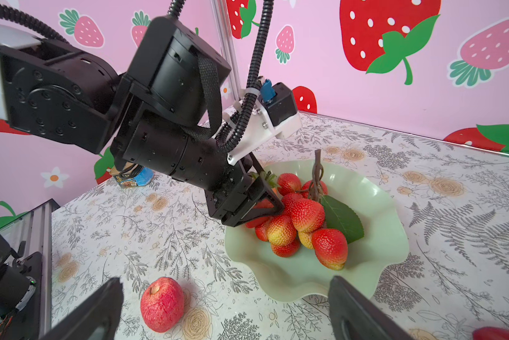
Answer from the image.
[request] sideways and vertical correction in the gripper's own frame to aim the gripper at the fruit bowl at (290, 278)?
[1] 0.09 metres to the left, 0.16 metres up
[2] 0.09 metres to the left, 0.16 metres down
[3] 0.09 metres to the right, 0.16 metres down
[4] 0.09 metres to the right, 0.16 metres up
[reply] 3
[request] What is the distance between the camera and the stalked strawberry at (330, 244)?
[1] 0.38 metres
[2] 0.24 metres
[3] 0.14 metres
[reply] 2
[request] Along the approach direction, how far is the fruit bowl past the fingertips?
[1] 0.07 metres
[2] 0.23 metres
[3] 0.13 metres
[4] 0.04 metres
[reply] 3
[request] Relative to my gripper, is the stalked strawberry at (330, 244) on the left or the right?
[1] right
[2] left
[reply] 1
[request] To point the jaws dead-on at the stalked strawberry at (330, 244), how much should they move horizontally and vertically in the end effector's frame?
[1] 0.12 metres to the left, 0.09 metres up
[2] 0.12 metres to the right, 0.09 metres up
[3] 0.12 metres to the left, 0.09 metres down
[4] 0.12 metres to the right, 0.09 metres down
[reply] 4
